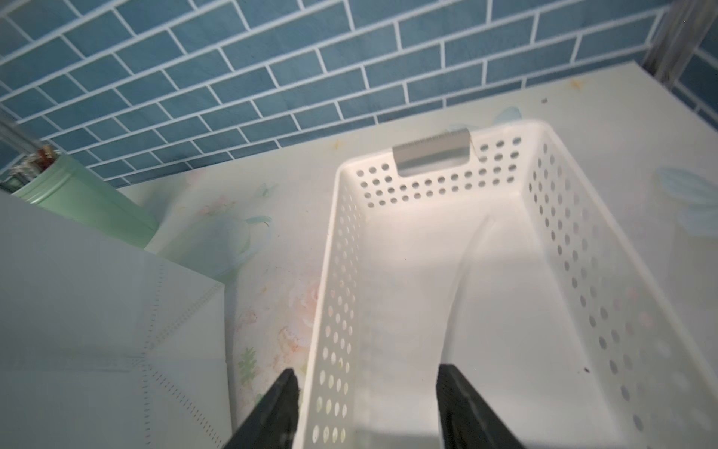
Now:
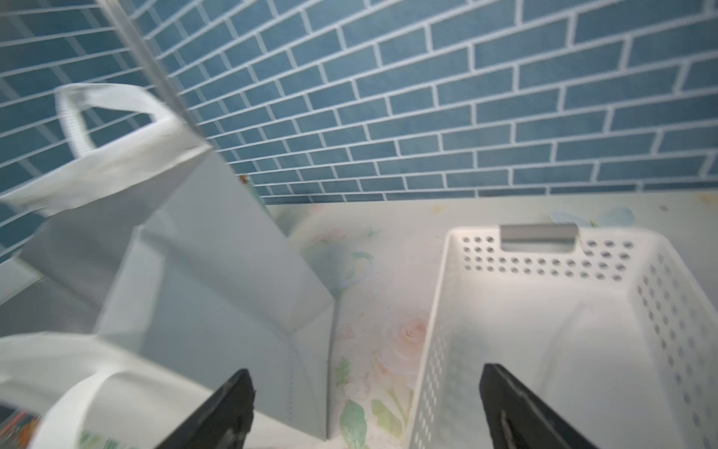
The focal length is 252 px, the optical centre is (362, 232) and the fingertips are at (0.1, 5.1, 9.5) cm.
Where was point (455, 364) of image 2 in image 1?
[369, 315]
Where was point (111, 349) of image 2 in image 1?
out of view
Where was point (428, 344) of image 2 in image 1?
[320, 313]
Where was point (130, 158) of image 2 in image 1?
out of view
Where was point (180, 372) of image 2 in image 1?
out of view
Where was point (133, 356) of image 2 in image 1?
out of view
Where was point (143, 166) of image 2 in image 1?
out of view
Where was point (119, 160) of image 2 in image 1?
out of view
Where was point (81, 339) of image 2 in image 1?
out of view
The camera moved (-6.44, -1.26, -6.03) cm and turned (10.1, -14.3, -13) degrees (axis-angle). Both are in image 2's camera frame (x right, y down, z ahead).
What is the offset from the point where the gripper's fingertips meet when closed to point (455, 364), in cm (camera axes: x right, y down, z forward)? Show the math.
Same point in image 1: (369, 315)
Lens distortion: small
With the camera's turn undone = (369, 315) rotated by (-10.1, 14.3, 13) degrees = (410, 378)
Disparity in x = 410 - 455 = -45 px
Pixels from centre = 410 - 362 = 48 px
Depth = (focal length * move right - pixels from centre * move ahead) / disparity = (252 * (-6.44) - 48 * (-6.03)) / (-45) = (-1622.88 - (-289.44)) / (-45) = -1333.44 / (-45) = 29.6 cm
Right of the camera ~ 10.9 cm
Down from the camera ~ 14.4 cm
From the fingertips = (right, down, depth) - fingertips = (10.9, 14.4, 29.6) - (0.1, 5.1, 9.5) = (10.8, 9.3, 20.1) cm
Would the fingertips close on that exact spot? no
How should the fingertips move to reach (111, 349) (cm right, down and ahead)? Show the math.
Same point in image 1: out of view, so can't triangulate
Depth ~ 13.2 cm
Right of the camera ~ -13.2 cm
Down from the camera ~ 5.7 cm
From the fingertips = (right, down, depth) - fingertips = (-13.2, 5.7, 13.2) - (0.1, 5.1, 9.5) = (-13.3, 0.6, 3.7) cm
Would the fingertips close on that exact spot? no
